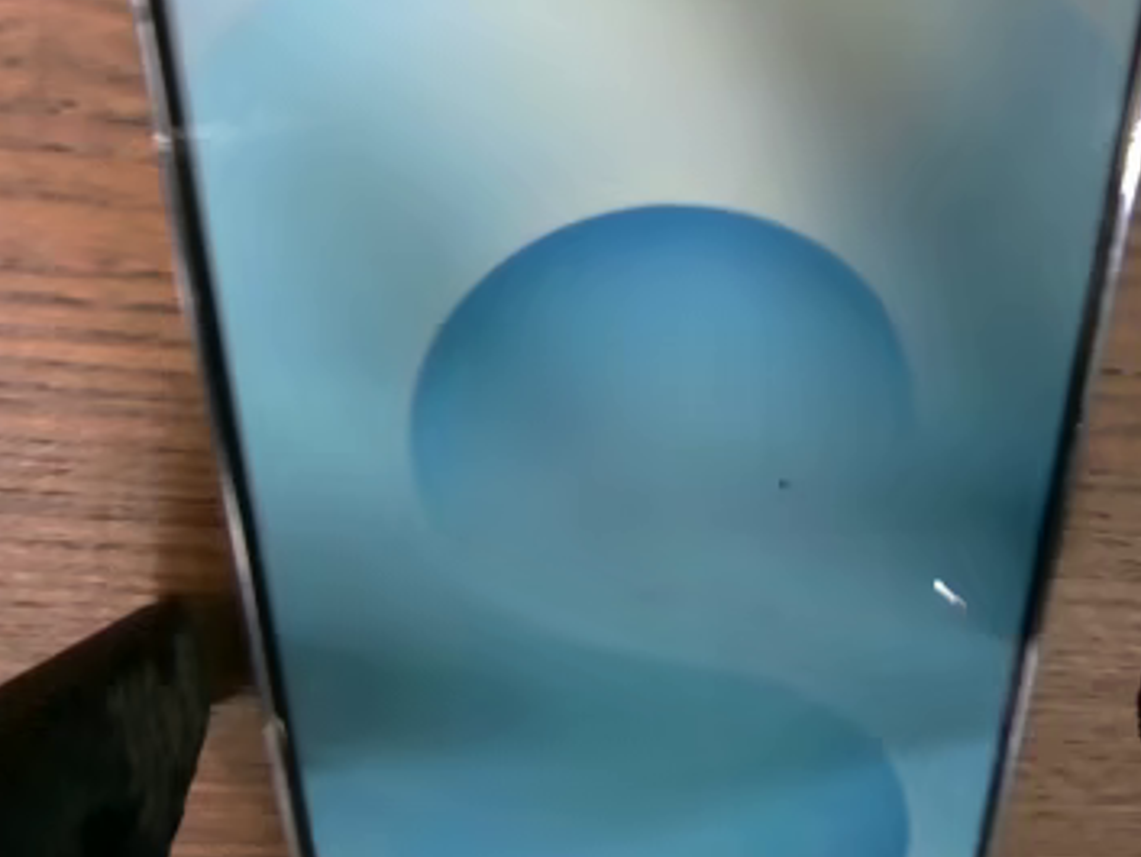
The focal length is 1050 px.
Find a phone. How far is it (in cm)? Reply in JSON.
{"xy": [651, 95], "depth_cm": 7.9}
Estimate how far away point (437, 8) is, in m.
0.07
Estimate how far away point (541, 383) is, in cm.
8.7
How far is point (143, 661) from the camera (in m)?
0.09
